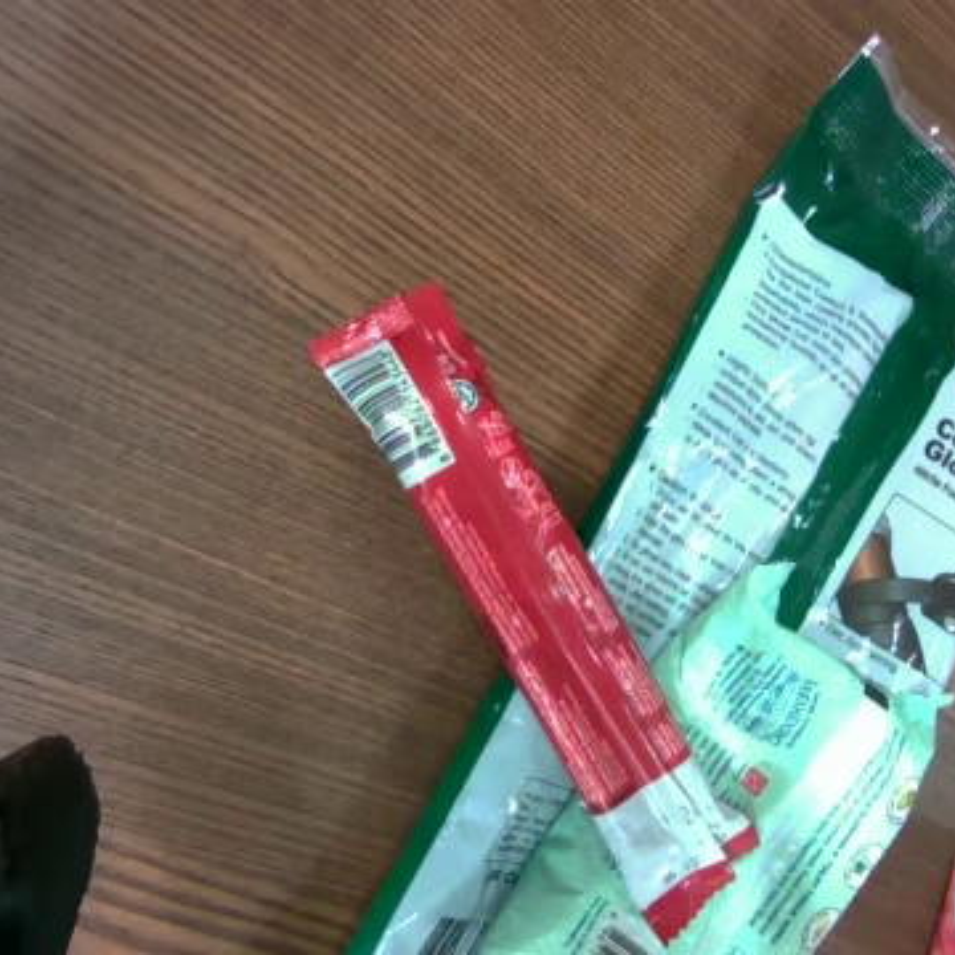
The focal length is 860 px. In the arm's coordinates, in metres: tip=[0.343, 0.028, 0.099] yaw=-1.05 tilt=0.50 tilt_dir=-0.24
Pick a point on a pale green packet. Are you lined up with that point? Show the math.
Pale green packet: pixel (815, 757)
Going straight down, the gripper lands at: (367, 578)
Gap right in the picture ≈ 0.098 m
Gap up in the picture ≈ -0.042 m
Picture right, in the arm's axes = (cos(yaw), sin(yaw)) = (cos(-1.05), sin(-1.05)) = (0.498, -0.867)
Picture up, in the arm's axes = (-sin(yaw), cos(yaw)) = (0.867, 0.498)
Move = gap right · picture right + gap up · picture up = 0.098 · (0.498, -0.867) + (-0.042) · (0.867, 0.498) = (0.012, -0.106) m
Target = tip + move = (0.343, 0.028) + (0.012, -0.106) = (0.355, -0.078) m
Length of the move = √(0.012² + (-0.106)²) = 0.107 m
Lined up (within 0.02 m)? 0.107 ≥ 0.02, so no
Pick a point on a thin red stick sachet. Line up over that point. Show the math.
Thin red stick sachet: pixel (401, 362)
Going straight down, the gripper lands at: (367, 578)
Gap right in the picture ≈ 0.006 m
Gap up in the picture ≈ 0.049 m
Picture right, in the arm's axes = (cos(yaw), sin(yaw)) = (cos(-1.05), sin(-1.05)) = (0.498, -0.867)
Picture up, in the arm's axes = (-sin(yaw), cos(yaw)) = (0.867, 0.498)
Move = gap right · picture right + gap up · picture up = 0.006 · (0.498, -0.867) + 0.049 · (0.867, 0.498) = (0.045, 0.019) m
Target = tip + move = (0.343, 0.028) + (0.045, 0.019) = (0.388, 0.047) m
Length of the move = √(0.045² + 0.019²) = 0.049 m
Lined up before moving (within 0.02 m)? 0.049 ≥ 0.02, so no
